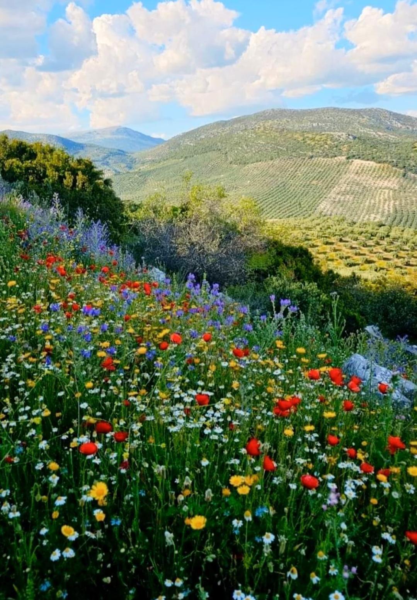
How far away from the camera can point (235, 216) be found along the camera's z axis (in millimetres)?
22766

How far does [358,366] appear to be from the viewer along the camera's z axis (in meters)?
4.95

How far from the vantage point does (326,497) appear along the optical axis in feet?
7.29

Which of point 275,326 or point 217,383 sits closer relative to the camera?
point 217,383

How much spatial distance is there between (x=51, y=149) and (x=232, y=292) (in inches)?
448

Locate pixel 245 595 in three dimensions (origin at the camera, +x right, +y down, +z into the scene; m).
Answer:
(0.14, 1.11, 1.66)

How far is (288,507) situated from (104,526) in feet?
2.84

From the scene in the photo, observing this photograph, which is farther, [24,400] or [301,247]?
[301,247]

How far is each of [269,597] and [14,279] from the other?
4.59 m

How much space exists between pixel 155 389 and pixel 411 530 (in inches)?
68.1

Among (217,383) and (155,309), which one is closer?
(217,383)

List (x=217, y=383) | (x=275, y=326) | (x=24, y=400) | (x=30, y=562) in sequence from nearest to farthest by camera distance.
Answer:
(x=30, y=562) → (x=24, y=400) → (x=217, y=383) → (x=275, y=326)

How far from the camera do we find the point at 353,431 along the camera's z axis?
118 inches

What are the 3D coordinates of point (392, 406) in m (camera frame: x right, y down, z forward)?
(1.62, 0.93, 3.89)

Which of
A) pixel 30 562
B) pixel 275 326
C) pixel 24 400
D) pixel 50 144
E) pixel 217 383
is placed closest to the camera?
pixel 30 562

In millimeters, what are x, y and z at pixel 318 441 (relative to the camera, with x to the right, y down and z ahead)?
(754, 966, 3031)

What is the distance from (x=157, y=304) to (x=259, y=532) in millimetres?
3443

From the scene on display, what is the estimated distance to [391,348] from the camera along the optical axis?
25.0ft

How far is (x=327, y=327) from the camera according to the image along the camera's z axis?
5344 millimetres

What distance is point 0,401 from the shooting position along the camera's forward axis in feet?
9.96

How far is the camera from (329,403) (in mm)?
3270

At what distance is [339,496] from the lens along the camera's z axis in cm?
213

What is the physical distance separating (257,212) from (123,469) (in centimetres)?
2523
